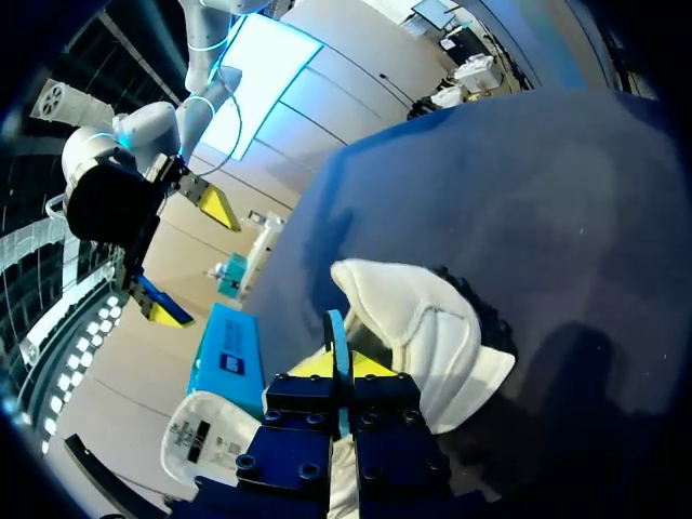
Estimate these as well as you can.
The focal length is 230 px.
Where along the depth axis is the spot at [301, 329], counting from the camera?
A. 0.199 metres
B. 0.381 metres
B
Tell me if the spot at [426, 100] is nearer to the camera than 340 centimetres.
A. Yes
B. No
A
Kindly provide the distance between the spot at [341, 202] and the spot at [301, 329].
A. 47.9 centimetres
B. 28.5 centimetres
B
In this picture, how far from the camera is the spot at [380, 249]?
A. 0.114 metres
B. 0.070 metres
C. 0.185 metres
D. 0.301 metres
D
